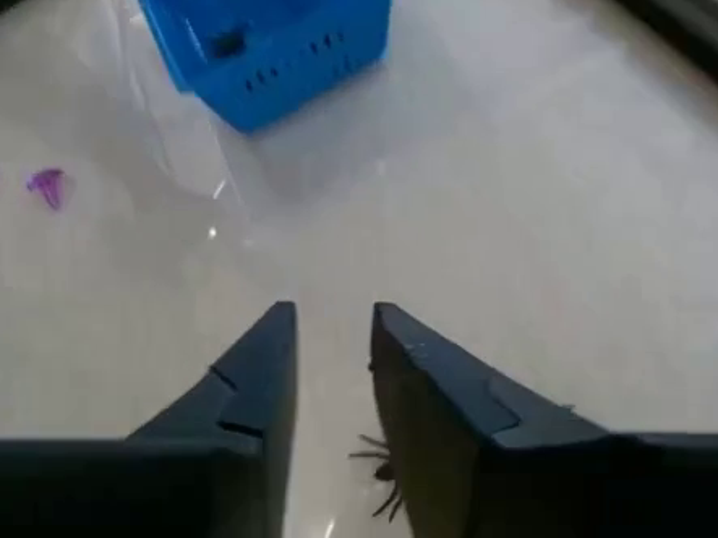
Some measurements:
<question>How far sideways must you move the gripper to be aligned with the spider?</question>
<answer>Right 1.3cm.</answer>
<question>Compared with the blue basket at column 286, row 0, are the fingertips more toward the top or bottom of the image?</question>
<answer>Bottom.</answer>
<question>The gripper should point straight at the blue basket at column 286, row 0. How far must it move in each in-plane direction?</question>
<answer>Left 1.7cm / up 8.2cm.</answer>
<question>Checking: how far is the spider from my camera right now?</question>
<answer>Approximately 20.0cm.</answer>
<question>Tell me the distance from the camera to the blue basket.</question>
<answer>Approximately 31.6cm.</answer>
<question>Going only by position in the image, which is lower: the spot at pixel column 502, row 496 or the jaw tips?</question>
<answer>The spot at pixel column 502, row 496.</answer>
